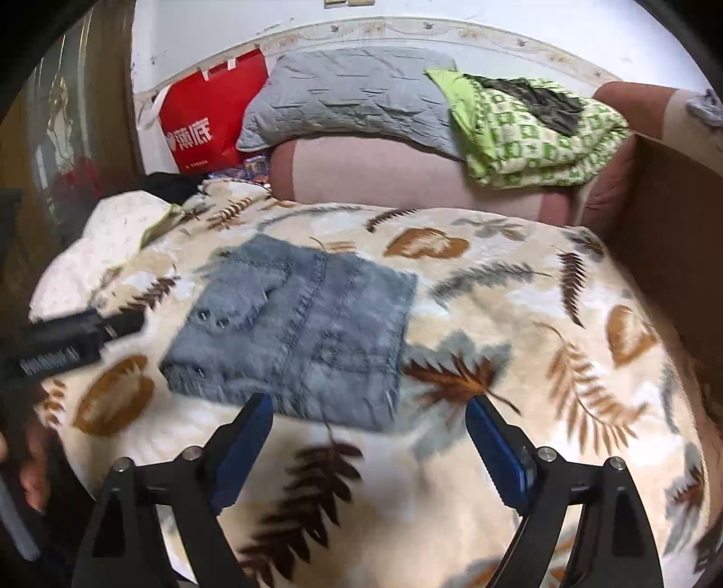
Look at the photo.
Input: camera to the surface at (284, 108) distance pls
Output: 53.2 cm
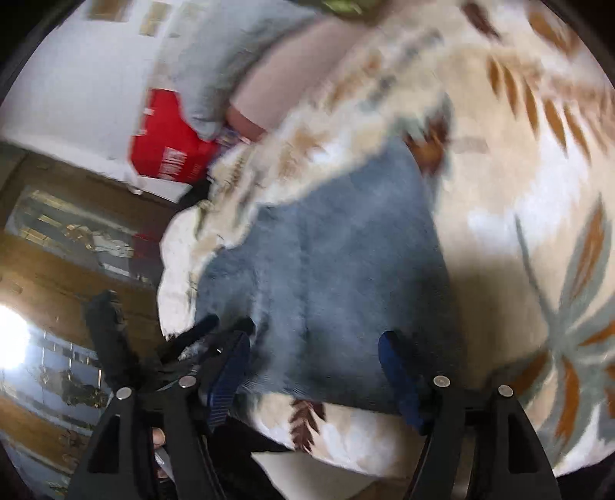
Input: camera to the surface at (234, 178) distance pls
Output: 63.4 cm
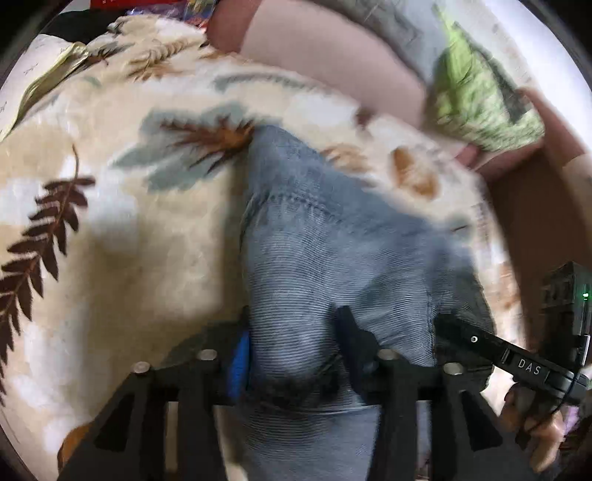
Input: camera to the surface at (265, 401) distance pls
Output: 9.0 cm
